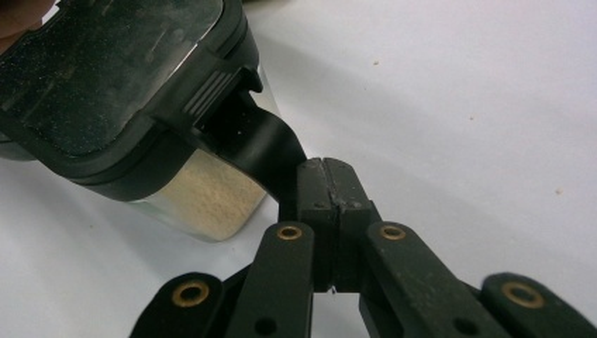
* **measured depth of point 369,140 (m):** 0.161
* **estimated depth of point 396,99 (m):** 0.168
* **closest between point 273,304 and point 473,173:** point 273,304
* **depth to point 142,51 (m):** 0.088
